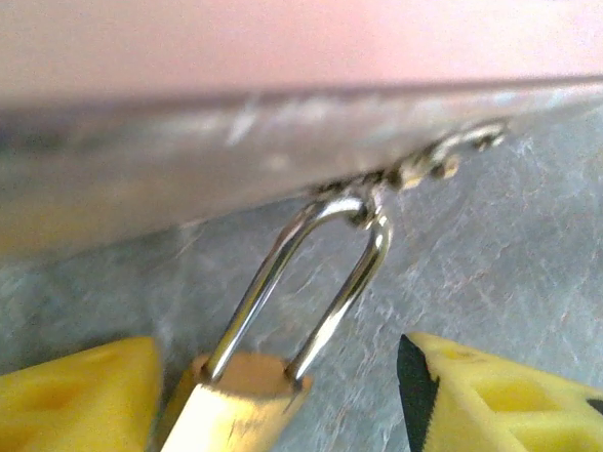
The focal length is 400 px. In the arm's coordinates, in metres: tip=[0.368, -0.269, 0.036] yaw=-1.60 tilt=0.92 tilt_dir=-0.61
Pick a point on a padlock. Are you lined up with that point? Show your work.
Padlock: at (242, 402)
Spot straight below the gripper: (258, 354)
Offset right in the picture ~ -0.010 m
Offset up in the picture ~ -0.009 m
Picture right, in the arm's axes = (cos(yaw), sin(yaw)) = (cos(-1.60), sin(-1.60)) = (-0.029, -1.000)
Picture up, in the arm's axes = (-sin(yaw), cos(yaw)) = (1.000, -0.029)
Move = offset right * picture right + offset up * picture up = -0.010 * (-0.029, -1.000) + (-0.009) * (1.000, -0.029) = (-0.009, 0.010) m
Goal = tip + move = (0.368, -0.269) + (-0.009, 0.010) = (0.359, -0.259) m
Distance to move = sqrt((-0.009)**2 + 0.010**2) = 0.013 m
Lined up (within 0.02 m)? 0.013 < 0.02, so yes
